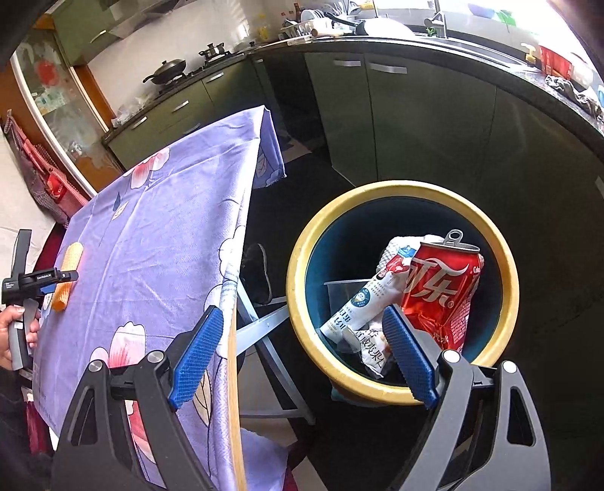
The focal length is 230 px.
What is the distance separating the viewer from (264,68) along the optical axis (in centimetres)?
117.5

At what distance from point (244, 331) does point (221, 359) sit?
9.18 inches

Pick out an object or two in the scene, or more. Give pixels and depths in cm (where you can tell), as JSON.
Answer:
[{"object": "crushed red can", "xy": [442, 291], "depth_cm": 14.3}, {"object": "yellow-rimmed bin", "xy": [506, 287]}]

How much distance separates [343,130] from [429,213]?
78.1cm

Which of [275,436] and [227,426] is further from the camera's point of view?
[275,436]

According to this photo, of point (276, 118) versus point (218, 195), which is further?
point (276, 118)

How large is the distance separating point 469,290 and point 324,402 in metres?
0.728

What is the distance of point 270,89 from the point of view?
4.384ft

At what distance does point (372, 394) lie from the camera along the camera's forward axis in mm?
141

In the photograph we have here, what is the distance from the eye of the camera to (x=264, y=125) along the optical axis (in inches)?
15.72

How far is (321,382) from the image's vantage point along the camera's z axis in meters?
0.717

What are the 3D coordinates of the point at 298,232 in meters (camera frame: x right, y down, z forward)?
(-0.009, -0.079, 1.121)

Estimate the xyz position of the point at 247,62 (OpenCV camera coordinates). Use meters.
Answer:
(-0.387, -1.387, 1.281)

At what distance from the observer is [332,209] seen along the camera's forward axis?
0.820 ft

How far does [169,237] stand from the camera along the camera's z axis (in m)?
0.237

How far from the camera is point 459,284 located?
137 mm

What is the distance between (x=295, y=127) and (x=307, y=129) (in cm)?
20.1
